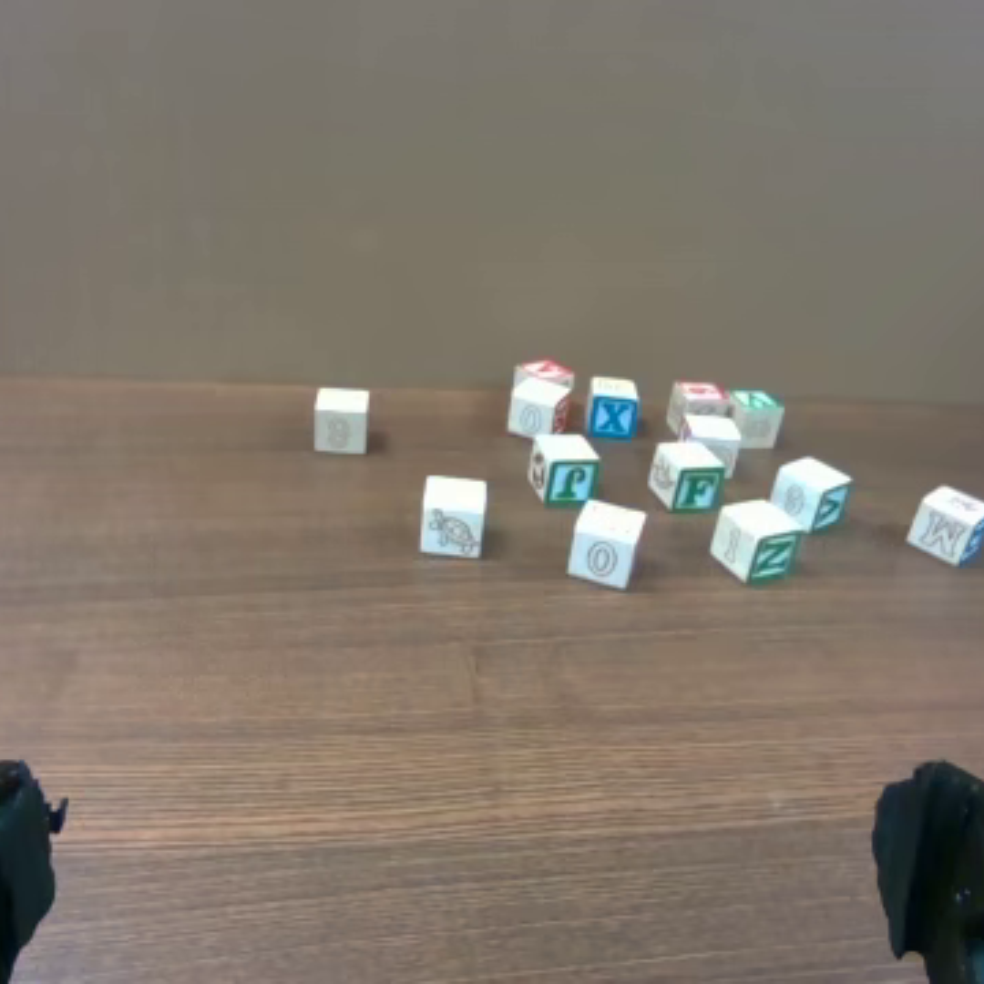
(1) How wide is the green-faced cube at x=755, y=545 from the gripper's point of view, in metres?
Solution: 0.039
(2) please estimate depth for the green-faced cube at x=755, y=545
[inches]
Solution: 17.6
